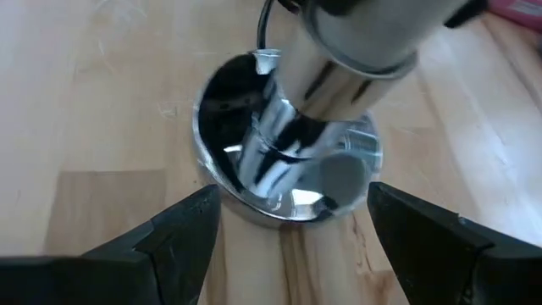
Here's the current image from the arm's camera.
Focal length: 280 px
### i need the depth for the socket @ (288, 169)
12.1 cm.

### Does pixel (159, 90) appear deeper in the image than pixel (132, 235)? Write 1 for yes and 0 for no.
1

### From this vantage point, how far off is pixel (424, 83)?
20.8 cm.

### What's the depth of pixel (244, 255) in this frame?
12.2 cm.

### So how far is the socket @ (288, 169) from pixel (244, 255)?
4.3 cm.

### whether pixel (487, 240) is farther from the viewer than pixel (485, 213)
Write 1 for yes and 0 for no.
0

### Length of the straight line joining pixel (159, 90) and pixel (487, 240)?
14.8 cm.

